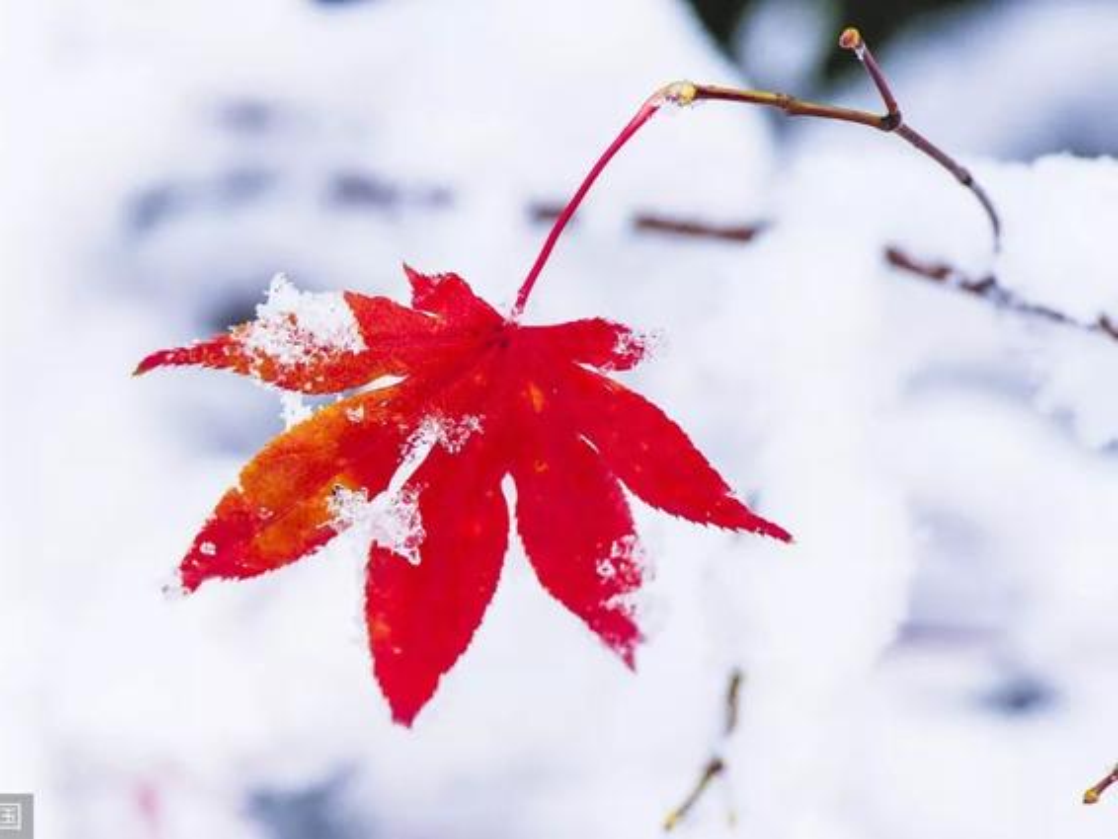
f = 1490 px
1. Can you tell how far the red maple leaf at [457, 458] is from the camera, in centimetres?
14.9 centimetres
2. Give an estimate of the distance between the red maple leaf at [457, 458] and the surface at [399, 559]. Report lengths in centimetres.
1.2 centimetres
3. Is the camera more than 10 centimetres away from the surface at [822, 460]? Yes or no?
Yes
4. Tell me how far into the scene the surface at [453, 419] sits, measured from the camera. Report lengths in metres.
0.150 metres
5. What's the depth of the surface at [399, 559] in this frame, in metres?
0.143 metres
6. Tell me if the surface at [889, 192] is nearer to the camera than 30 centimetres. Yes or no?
Yes
